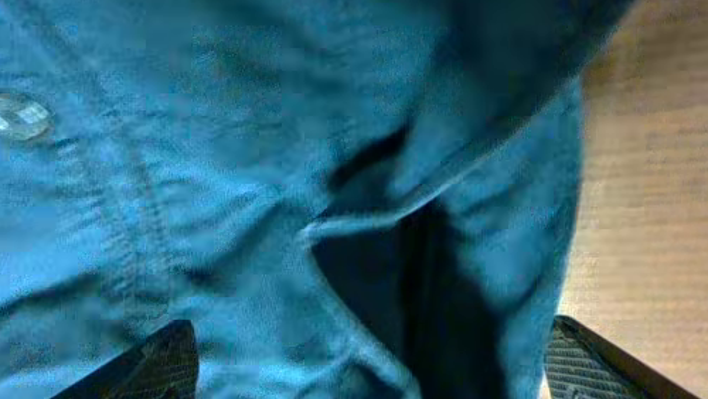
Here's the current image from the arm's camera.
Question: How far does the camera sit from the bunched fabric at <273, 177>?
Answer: It's 11.5 cm away.

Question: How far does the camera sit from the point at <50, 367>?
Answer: It's 14.3 cm away.

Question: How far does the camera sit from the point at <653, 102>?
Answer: It's 11.2 cm away.

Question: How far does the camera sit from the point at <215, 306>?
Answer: It's 13.1 cm away.

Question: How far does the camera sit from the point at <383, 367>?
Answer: It's 11.7 cm away.

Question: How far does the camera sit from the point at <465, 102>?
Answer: It's 9.5 cm away.

